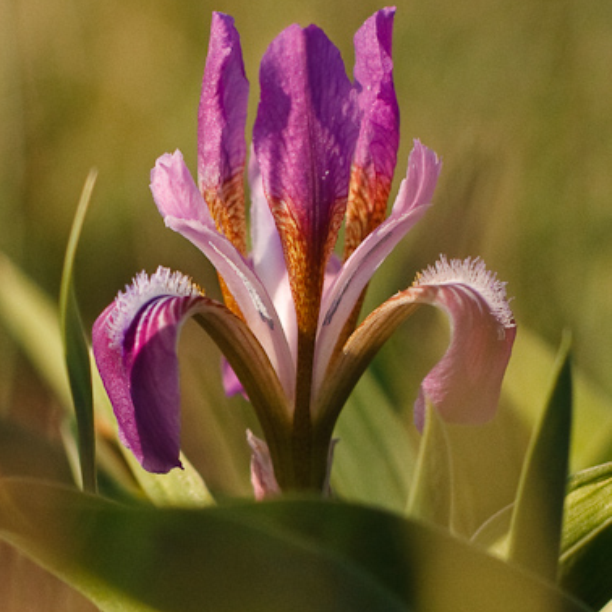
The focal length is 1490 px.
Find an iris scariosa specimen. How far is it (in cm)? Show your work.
Location: (293, 261)
Edge pixels: (259, 494), (376, 13)
Size in the image = √((376 - 259)² + (494 - 13)²) = 495 px
True size ≈ 7.3 cm
Distance from the camera = focal length × true size / size in the image = 1490 × 7.3 / 495 = 22.0 cm
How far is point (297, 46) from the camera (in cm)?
21.4
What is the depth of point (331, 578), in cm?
17.6
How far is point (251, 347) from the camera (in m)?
0.220
